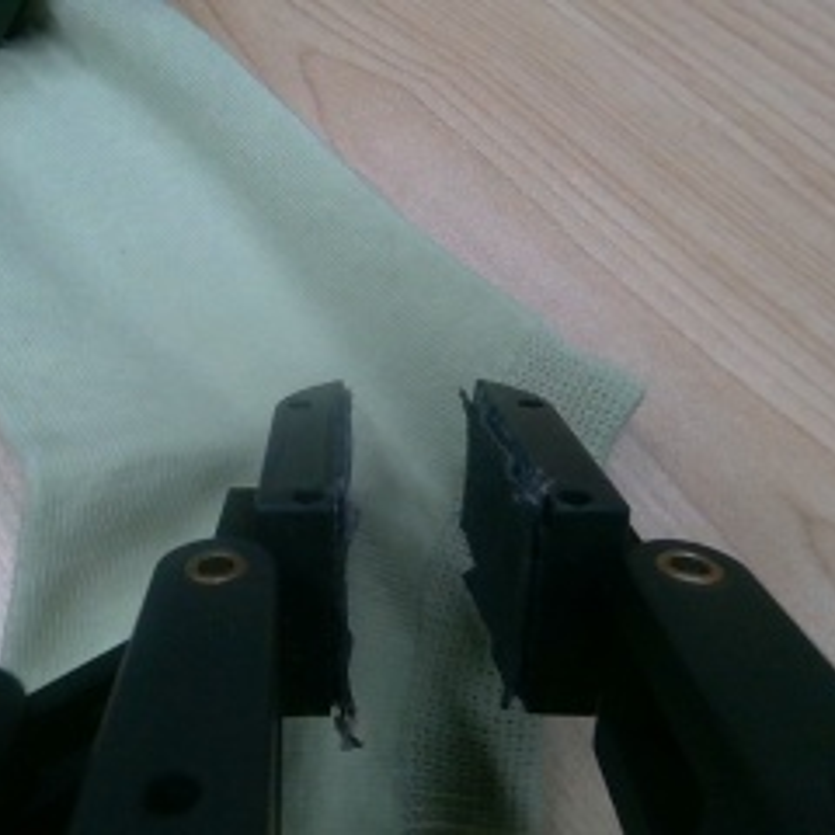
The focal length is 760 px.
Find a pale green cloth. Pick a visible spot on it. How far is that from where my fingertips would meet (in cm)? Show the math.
Where the fingertips would meet: at (392, 461), depth ≈ 11.2 cm
Pale green cloth: at (151, 255), depth ≈ 12.1 cm
Ahead = object depth − fingertip depth = 12.1 − 11.2 = 0.9 cm
Right of the fingertips ≈ -3.8 cm
Down from the fingertips ≈ -3.2 cm
Total distance = √(ahead² + right² + down²) = √(0.9² + (-3.8)² + (-3.2)²) = 5.0 cm
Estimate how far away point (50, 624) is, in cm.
9.1
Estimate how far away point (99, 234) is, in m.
0.124
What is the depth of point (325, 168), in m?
0.123
